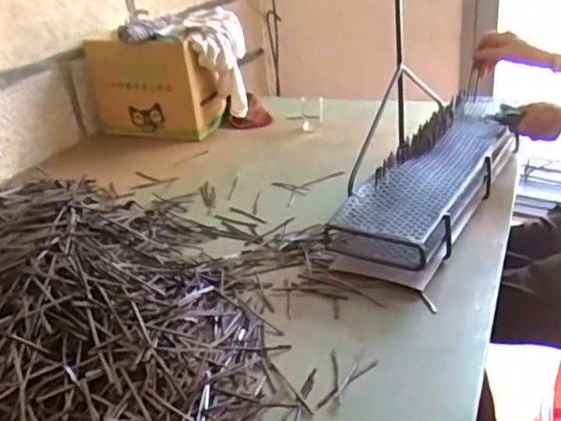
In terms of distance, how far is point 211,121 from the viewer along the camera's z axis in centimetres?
156.5

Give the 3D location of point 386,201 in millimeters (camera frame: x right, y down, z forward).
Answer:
(163, -14, 901)

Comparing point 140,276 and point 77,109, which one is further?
point 77,109

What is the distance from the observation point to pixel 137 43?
1370 mm

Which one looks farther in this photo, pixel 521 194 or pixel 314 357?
pixel 521 194

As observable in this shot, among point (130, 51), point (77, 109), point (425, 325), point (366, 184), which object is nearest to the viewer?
point (425, 325)

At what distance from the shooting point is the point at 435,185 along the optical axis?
0.956 meters

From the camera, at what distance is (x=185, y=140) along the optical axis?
1.498 m

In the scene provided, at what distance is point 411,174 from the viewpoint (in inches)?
37.99

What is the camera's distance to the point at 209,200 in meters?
1.155

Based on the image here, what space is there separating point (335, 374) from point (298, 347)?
64 mm

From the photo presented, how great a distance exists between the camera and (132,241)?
841 mm

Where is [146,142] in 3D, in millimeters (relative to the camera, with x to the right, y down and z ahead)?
(-350, -178, 1526)

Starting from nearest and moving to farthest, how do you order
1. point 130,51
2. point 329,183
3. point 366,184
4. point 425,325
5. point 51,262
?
point 51,262, point 425,325, point 366,184, point 329,183, point 130,51

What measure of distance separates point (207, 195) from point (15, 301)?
0.563 meters

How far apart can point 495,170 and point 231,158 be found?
0.564 metres

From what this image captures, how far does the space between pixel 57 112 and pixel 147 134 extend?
23.1cm

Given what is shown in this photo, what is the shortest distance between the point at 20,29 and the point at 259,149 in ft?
2.083

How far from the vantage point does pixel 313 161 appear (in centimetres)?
128.4

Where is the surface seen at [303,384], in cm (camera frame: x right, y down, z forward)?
(2.6, 19.8, 66.3)

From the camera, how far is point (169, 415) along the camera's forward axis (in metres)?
0.600

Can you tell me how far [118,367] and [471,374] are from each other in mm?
391

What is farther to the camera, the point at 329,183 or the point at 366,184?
the point at 329,183
